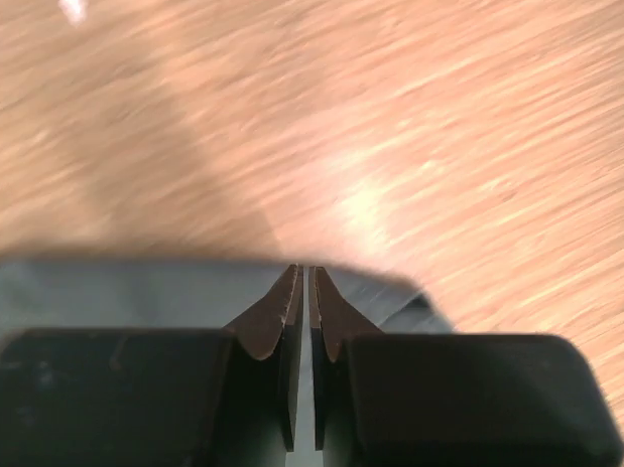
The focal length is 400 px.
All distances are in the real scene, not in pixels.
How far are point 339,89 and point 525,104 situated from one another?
0.322 feet

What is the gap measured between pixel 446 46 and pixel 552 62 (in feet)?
0.195

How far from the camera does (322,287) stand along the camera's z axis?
121mm

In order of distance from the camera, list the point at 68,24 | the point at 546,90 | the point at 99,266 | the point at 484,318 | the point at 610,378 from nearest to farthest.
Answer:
the point at 68,24, the point at 99,266, the point at 546,90, the point at 484,318, the point at 610,378

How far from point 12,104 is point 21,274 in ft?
0.235

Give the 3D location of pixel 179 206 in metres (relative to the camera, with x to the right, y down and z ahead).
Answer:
(-0.060, -0.012, 0.177)

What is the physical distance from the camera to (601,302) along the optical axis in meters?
0.235

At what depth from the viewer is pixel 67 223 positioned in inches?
6.69

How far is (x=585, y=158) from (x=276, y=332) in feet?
0.689

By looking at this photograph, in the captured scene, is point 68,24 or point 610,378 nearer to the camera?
point 68,24

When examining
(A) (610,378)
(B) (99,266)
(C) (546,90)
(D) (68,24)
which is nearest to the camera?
(D) (68,24)

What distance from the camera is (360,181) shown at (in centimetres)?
19.1

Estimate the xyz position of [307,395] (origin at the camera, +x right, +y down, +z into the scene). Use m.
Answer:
(-0.002, 0.087, 0.212)

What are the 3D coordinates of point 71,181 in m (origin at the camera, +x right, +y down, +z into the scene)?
(-0.103, -0.022, 0.167)

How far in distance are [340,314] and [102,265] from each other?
12.8cm

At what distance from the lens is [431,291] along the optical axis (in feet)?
0.693

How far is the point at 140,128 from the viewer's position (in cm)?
16.7

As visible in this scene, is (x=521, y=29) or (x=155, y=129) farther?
(x=521, y=29)

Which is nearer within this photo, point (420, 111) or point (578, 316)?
point (420, 111)

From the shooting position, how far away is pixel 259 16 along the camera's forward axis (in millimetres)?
167

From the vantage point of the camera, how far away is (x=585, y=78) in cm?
20.2

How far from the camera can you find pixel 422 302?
21.0 centimetres

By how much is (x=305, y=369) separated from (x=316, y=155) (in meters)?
0.111
